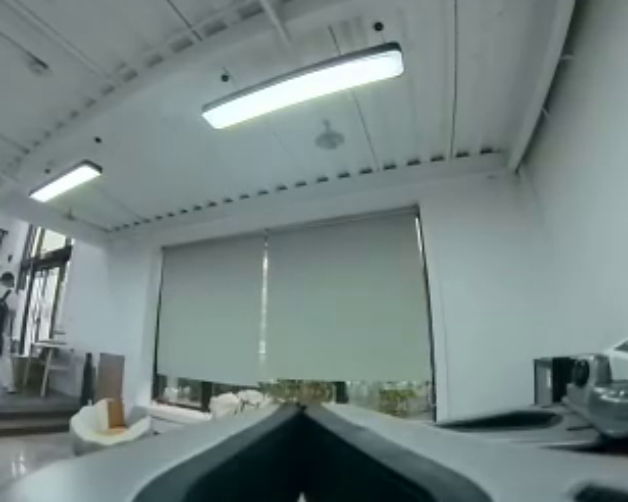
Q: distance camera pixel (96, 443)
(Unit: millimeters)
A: about 2216 millimeters
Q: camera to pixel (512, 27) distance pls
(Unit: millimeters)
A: about 1460 millimeters
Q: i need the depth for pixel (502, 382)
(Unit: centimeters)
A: about 236.7 centimeters
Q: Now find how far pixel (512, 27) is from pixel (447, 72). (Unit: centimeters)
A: about 51.9 centimeters
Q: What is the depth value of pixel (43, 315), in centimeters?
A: about 413.4 centimeters
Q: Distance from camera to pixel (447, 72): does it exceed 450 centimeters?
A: no
